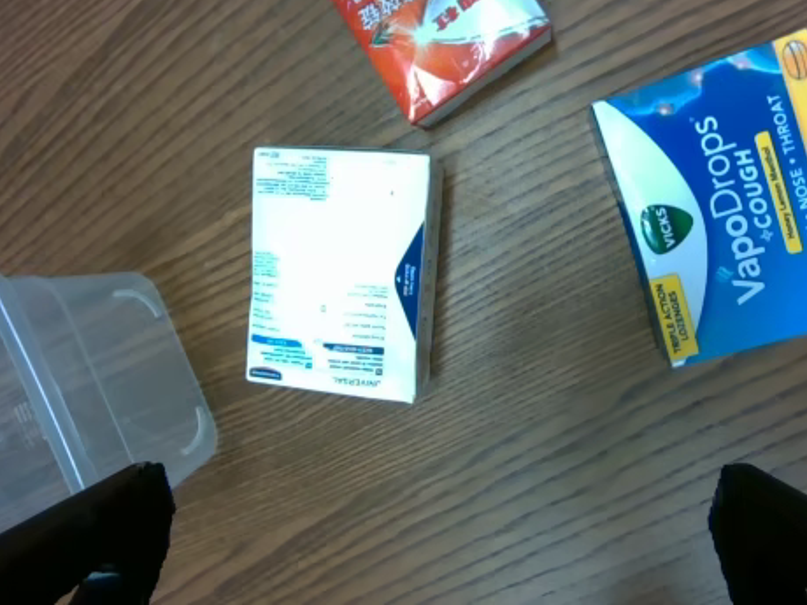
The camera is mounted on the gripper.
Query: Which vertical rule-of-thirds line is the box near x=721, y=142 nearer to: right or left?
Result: Right.
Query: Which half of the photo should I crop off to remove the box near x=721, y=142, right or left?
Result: Right.
